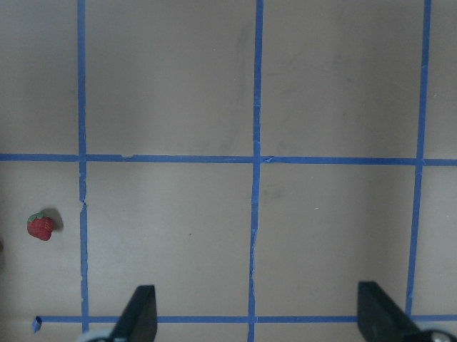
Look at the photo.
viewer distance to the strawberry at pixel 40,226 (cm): 43.7
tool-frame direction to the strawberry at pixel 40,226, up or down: down
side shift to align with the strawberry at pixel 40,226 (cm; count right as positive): -26.5
